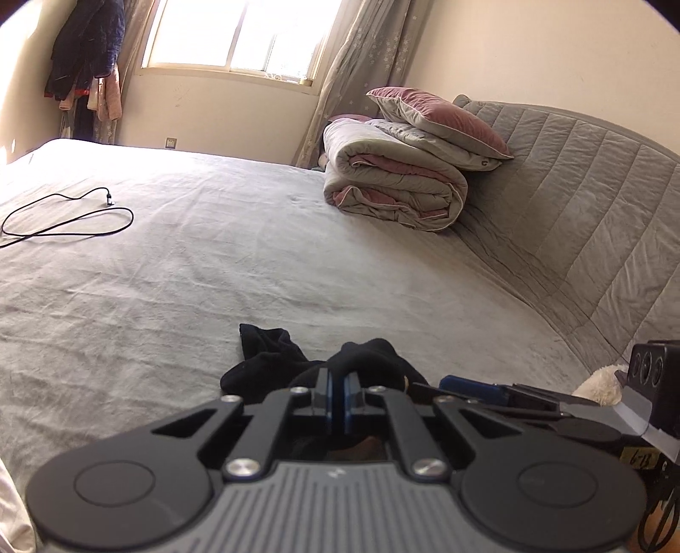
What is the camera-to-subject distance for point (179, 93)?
1.79m

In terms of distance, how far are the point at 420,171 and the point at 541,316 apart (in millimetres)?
645

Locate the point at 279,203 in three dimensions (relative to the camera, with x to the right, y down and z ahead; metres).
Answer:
(-0.151, -0.257, 0.816)

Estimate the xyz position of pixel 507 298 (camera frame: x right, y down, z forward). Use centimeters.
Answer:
(41.3, -0.2, 68.4)

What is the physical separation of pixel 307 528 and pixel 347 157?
106.2 centimetres

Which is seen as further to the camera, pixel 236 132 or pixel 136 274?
pixel 236 132

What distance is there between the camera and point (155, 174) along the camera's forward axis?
805 mm

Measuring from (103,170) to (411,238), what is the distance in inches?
39.03

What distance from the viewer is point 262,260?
0.54 m

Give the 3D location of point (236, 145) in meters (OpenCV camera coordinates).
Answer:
(-0.757, -1.182, 2.158)

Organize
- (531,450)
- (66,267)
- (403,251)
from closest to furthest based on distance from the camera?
(531,450) → (66,267) → (403,251)

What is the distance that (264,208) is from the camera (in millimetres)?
760

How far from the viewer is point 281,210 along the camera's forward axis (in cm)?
78.0

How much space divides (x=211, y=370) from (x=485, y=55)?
5.026 feet

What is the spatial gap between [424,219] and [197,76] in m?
2.05

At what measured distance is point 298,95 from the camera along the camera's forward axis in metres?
2.05

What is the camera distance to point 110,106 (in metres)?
1.59

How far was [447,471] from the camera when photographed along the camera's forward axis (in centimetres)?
5.8

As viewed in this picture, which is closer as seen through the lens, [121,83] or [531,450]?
[531,450]

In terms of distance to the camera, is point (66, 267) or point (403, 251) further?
point (403, 251)

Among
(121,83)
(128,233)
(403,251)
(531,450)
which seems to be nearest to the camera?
(531,450)

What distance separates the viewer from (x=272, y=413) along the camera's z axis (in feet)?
0.28

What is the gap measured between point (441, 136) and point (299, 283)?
0.82 meters
